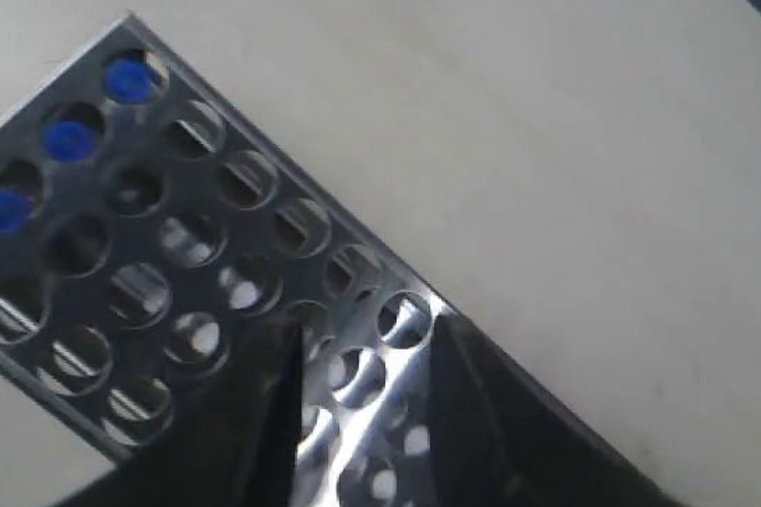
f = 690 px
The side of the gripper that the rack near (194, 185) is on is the left.
